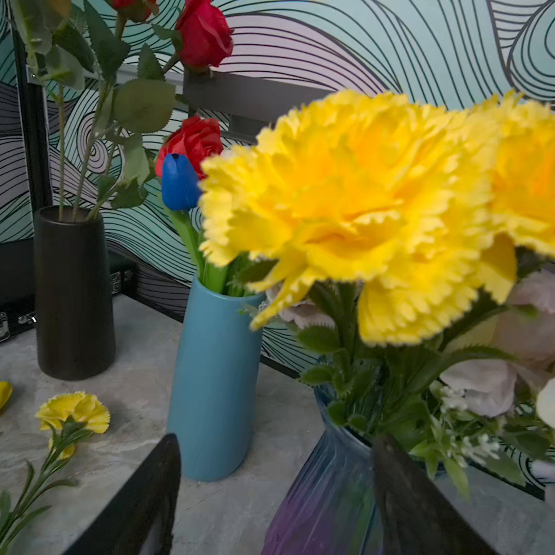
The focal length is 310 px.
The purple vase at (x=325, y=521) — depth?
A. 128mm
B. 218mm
B. 218mm
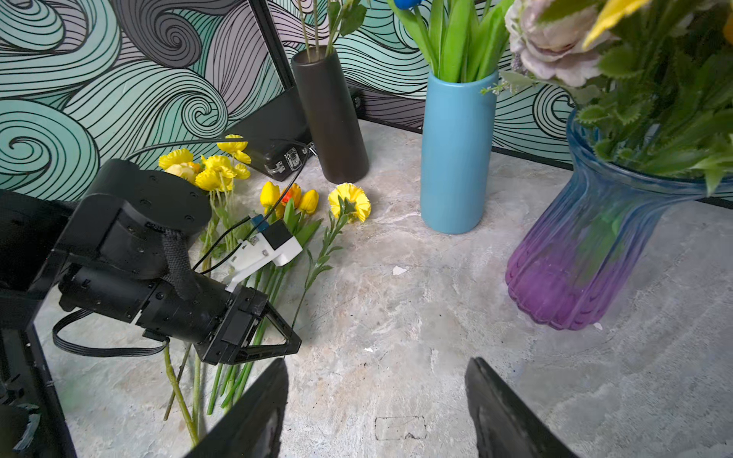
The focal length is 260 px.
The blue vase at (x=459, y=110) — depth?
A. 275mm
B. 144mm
A. 275mm
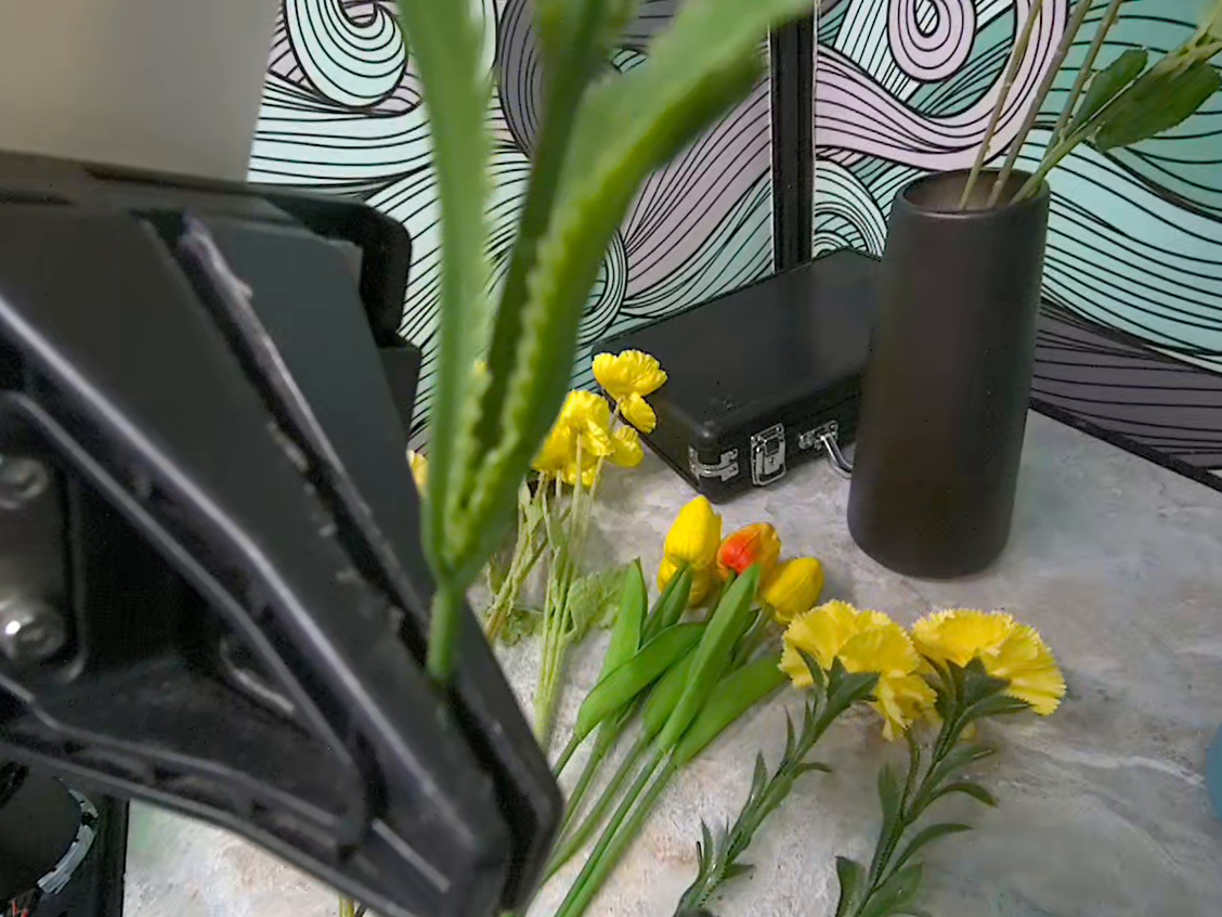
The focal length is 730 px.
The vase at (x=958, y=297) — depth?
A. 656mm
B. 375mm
B. 375mm
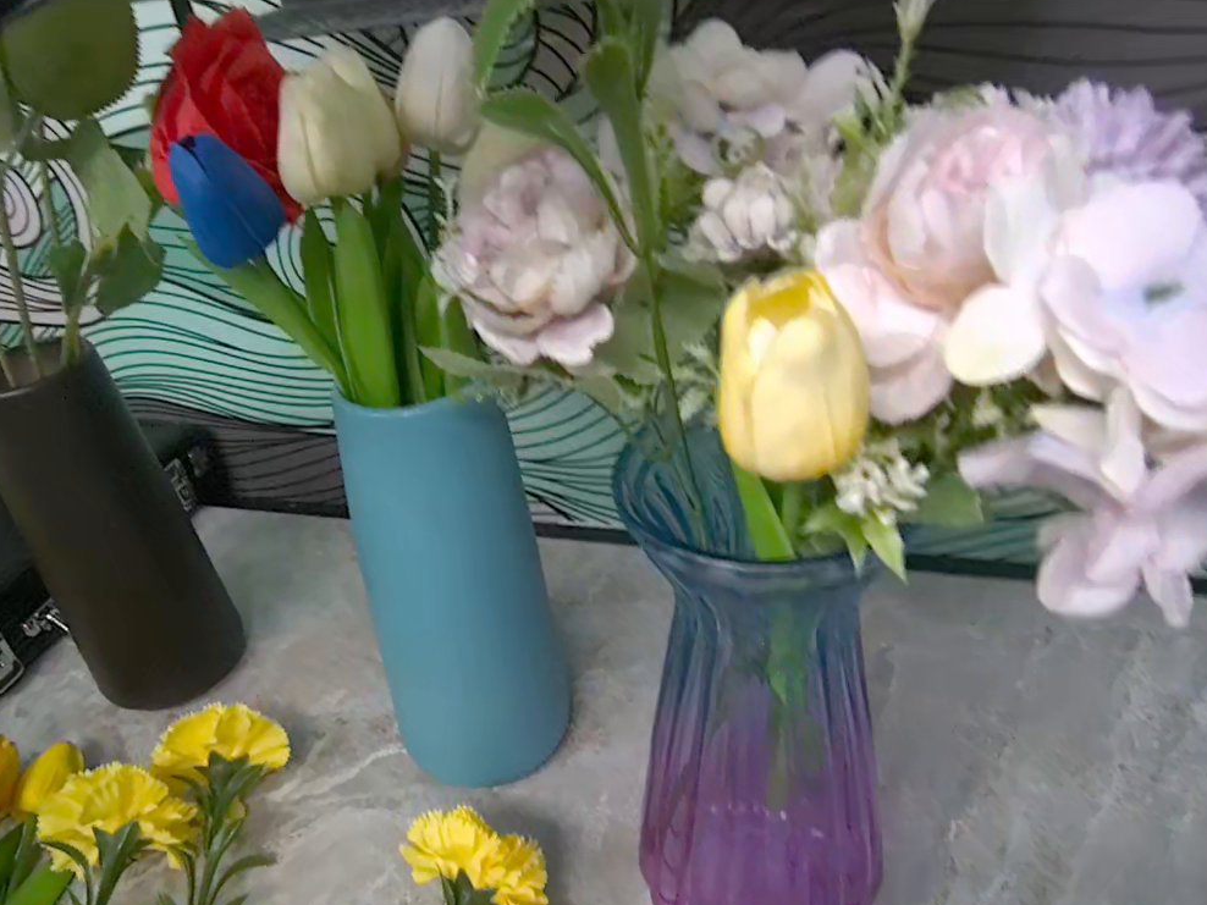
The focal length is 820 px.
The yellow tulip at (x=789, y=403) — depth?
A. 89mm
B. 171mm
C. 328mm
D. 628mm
B. 171mm
